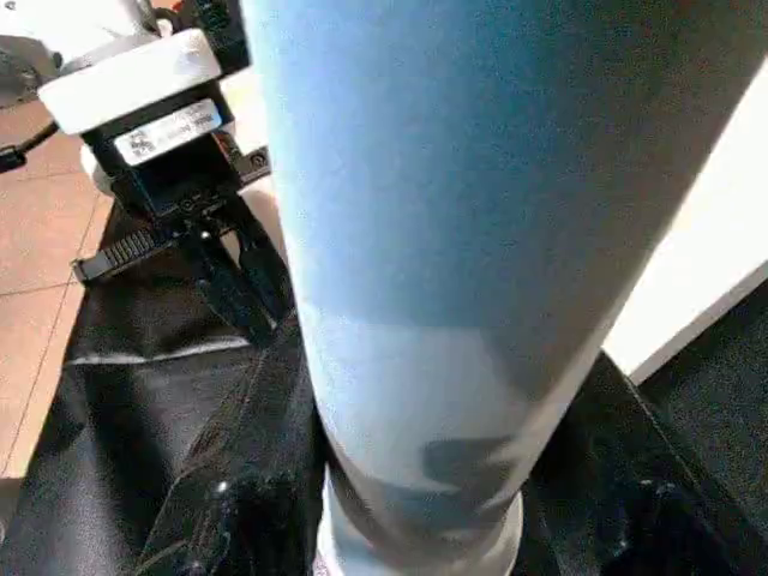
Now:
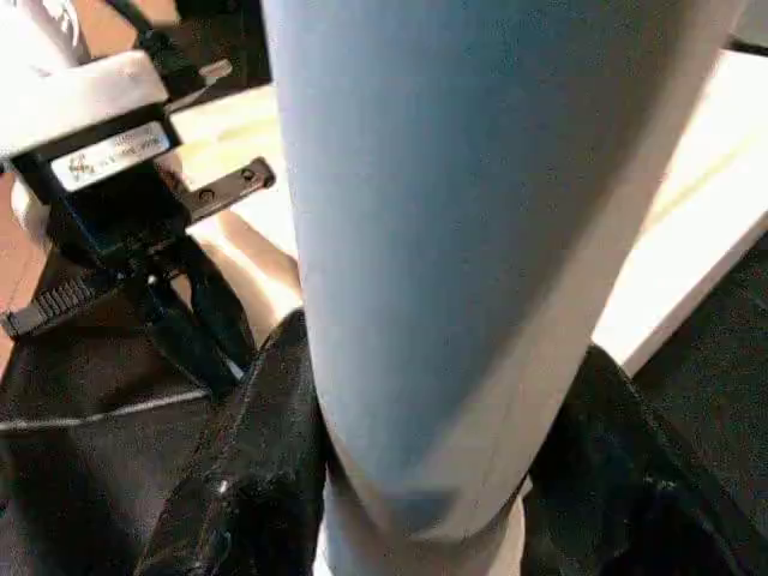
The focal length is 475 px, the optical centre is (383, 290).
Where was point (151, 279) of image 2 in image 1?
[204, 234]
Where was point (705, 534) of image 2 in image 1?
on the gripper
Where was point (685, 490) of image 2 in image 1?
on the gripper
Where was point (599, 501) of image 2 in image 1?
on the gripper
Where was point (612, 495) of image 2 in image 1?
on the gripper
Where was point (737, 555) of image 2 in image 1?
on the gripper
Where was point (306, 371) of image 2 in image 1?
on the gripper
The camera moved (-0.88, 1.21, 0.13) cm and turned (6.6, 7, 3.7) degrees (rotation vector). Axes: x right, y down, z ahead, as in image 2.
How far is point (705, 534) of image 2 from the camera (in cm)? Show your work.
Match in image 1: it moves with the camera, so can't triangulate
Depth ≈ 5.7 cm
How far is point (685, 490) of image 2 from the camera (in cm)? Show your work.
Match in image 1: it moves with the camera, so can't triangulate
Depth ≈ 6.0 cm
